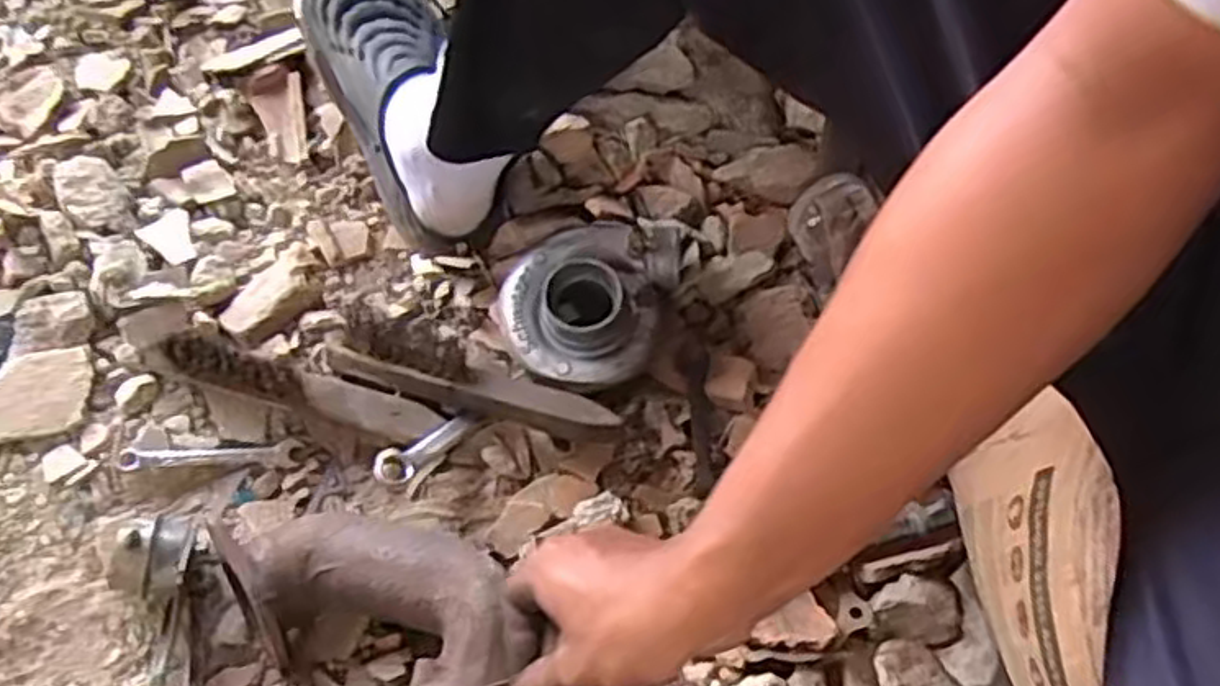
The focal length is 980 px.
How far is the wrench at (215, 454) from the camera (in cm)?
73.0
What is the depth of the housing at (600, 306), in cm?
76.6
